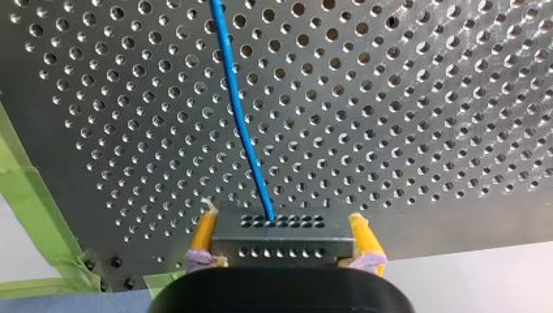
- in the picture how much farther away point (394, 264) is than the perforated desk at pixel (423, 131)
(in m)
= 0.075
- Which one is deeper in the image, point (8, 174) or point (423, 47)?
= point (8, 174)
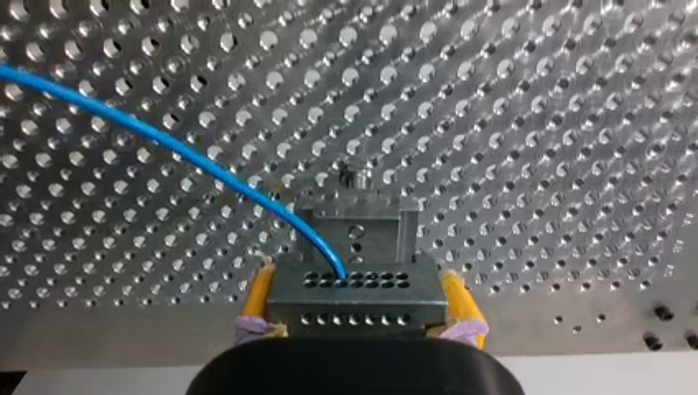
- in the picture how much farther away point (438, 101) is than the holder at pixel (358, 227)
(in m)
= 0.096
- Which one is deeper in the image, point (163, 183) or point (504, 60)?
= point (163, 183)
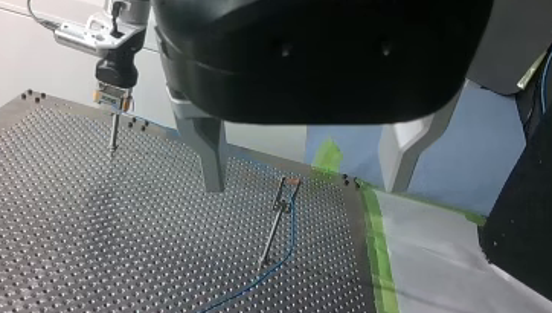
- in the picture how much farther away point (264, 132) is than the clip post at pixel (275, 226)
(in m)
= 0.808
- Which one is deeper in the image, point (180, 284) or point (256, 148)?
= point (256, 148)
